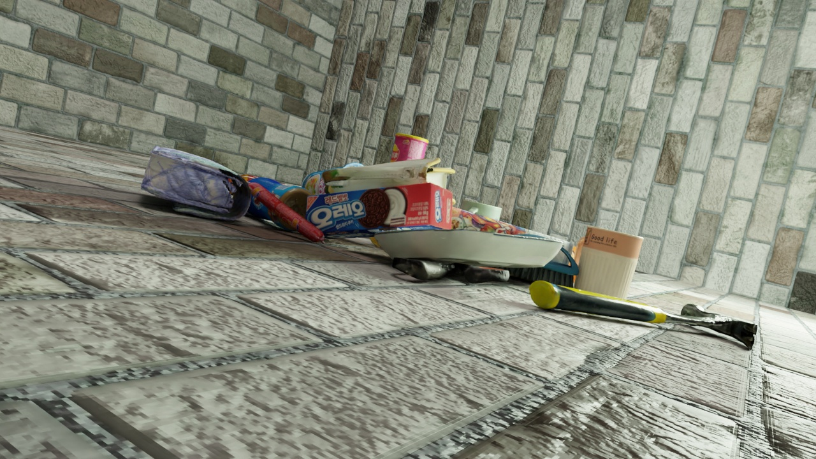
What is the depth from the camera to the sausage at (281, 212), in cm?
78.6
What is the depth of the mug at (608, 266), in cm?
90.5
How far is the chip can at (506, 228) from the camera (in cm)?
96.6
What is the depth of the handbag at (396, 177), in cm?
81.3
